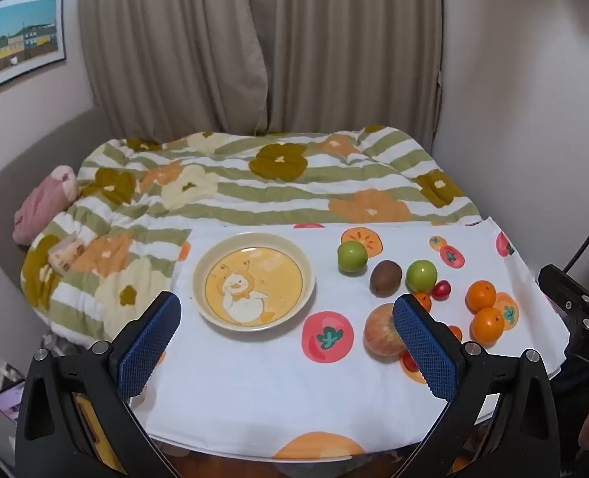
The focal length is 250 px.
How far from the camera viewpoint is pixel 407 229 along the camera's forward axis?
0.502 meters

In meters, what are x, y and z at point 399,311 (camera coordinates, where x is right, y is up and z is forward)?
(0.048, -0.034, 0.105)

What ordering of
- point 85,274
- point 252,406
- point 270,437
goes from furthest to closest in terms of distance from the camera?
point 85,274, point 252,406, point 270,437

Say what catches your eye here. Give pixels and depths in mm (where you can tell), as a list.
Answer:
- pink pillow (43,203)
- striped floral quilt (249,181): 973 mm

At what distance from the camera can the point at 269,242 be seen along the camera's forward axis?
17.96 inches

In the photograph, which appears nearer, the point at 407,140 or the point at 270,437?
the point at 270,437

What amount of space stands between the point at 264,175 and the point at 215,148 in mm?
404

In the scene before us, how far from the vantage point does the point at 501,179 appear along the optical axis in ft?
2.654

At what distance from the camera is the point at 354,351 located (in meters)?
0.322

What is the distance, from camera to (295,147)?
1056 millimetres

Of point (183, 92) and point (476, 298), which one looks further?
point (183, 92)

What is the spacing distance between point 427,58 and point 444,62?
0.112 meters

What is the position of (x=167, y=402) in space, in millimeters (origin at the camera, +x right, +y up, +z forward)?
(-168, -226, 255)

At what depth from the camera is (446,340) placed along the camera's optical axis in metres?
0.073

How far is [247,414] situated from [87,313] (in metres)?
0.639

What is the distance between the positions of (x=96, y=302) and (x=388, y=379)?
0.765m

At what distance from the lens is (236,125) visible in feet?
4.081

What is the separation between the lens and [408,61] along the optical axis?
1.054 metres
